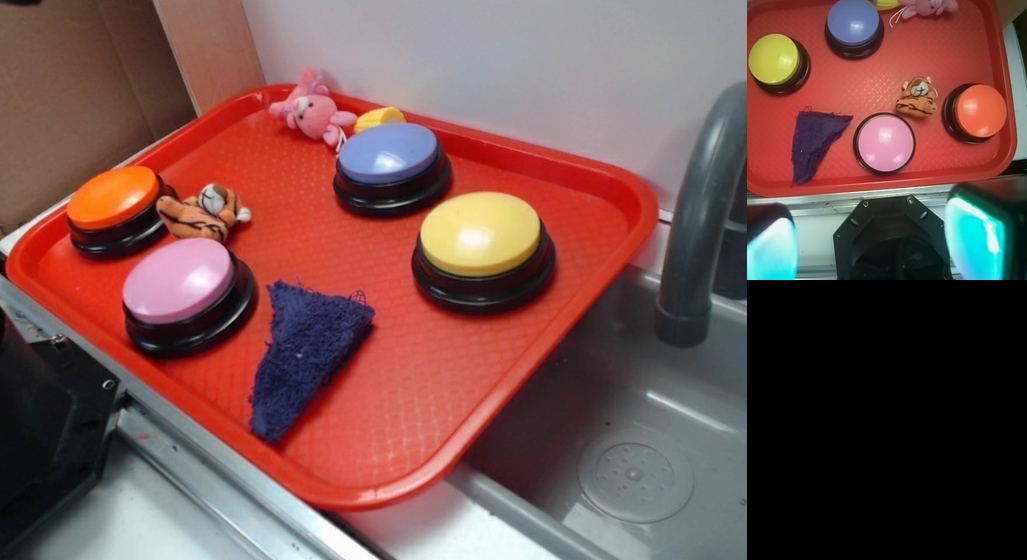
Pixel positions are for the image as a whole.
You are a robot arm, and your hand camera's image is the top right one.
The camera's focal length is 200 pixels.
When you look at this picture and think about how far things are from the camera, which would you say is nearer, the surface at 1020,121 or the surface at 863,143?
A) the surface at 863,143 B) the surface at 1020,121
=> A
When you look at this picture and think about how far things are from the camera, which would you say is nearer, the red tray at 950,79 or the yellow button at 773,57?
A) the yellow button B) the red tray
=> A
When you look at this picture and think about how far things are from the camera, which would you say is nearer, the surface at 1026,129 or the surface at 813,131?
A) the surface at 1026,129 B) the surface at 813,131
=> B
Please report the distance between the lens and the surface at 944,7.
A) 170 mm B) 286 mm
=> B
Tell me the distance from the viewpoint to the surface at 1010,94.
A) 1028 mm B) 556 mm C) 300 mm
=> C
What distance is the surface at 1018,8 from the camera at?
A) 294 mm B) 40 mm C) 151 mm D) 77 mm
=> A
